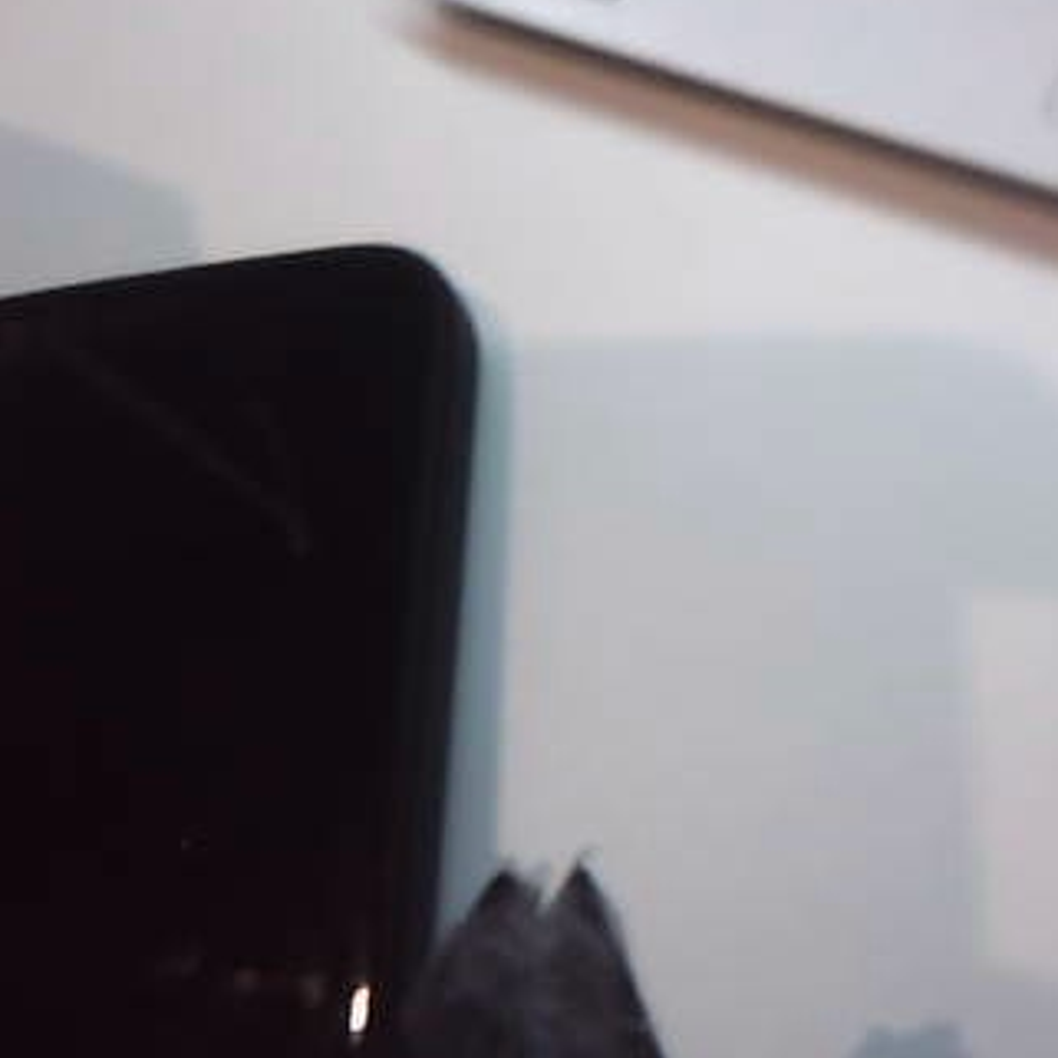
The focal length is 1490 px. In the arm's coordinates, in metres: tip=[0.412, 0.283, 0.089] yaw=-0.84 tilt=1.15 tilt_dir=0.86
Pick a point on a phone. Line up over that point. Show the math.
Phone: at (74, 835)
Where the gripper would land: (723, 1018)
Error right in the picture ≈ -0.063 m
Error up in the picture ≈ 0.016 m
Picture right, in the arm's axes = (cos(yaw), sin(yaw)) = (cos(-0.84), sin(-0.84)) = (0.667, -0.745)
Picture up, in the arm's axes = (-sin(yaw), cos(yaw)) = (0.745, 0.667)
Move = error right * picture right + error up * picture up = -0.063 * (0.667, -0.745) + 0.016 * (0.745, 0.667) = (-0.030, 0.058) m
Goal = tip + move = (0.412, 0.283) + (-0.030, 0.058) = (0.382, 0.341) m
Length of the move = sqrt((-0.030)^2 + 0.058^2) = 0.065 m
Lined up already (within 0.02 m)? 0.065 >= 0.02, so no
